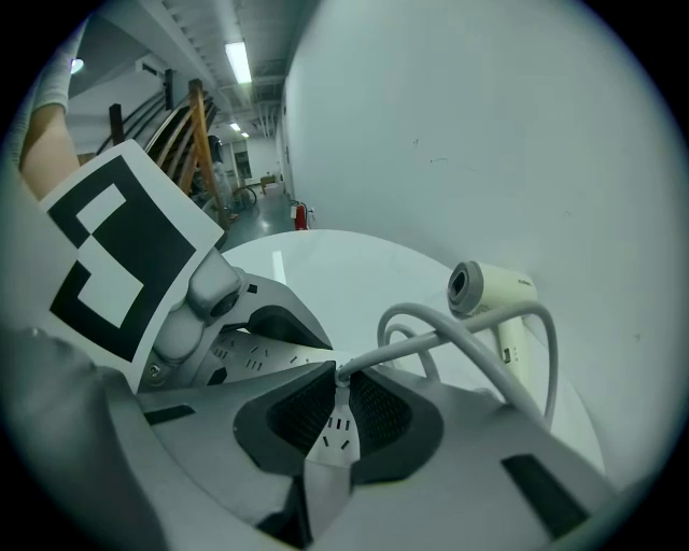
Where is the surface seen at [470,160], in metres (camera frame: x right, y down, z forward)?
(0.215, -0.195, 0.201)

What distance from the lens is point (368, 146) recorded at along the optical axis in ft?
1.47

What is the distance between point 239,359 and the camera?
0.423 ft

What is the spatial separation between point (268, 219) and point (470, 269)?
2587 millimetres

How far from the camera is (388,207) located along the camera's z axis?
1.510ft

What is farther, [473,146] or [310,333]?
[473,146]

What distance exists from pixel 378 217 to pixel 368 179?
0.465 ft

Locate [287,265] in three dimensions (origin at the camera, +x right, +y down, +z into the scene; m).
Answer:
(-0.106, -0.018, 0.294)

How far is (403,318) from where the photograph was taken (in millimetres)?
208

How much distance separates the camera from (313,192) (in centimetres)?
126.9

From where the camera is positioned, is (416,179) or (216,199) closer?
(416,179)

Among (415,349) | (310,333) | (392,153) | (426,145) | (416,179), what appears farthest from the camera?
(392,153)

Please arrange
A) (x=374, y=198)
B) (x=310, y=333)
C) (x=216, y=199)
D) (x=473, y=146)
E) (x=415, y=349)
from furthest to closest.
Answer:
(x=216, y=199) → (x=374, y=198) → (x=473, y=146) → (x=310, y=333) → (x=415, y=349)

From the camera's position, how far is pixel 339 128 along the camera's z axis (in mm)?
588

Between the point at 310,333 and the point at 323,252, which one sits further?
the point at 323,252

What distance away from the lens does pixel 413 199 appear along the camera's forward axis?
0.36 metres

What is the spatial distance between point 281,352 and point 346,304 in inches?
4.44

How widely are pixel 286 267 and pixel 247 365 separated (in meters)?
0.19

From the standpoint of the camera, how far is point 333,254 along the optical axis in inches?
12.59

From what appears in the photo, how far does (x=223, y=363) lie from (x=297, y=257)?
0.22m

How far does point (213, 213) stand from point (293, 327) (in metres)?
2.20

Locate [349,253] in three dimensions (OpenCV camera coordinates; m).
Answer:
(0.009, -0.043, 0.321)

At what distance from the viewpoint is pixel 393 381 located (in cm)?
7.3
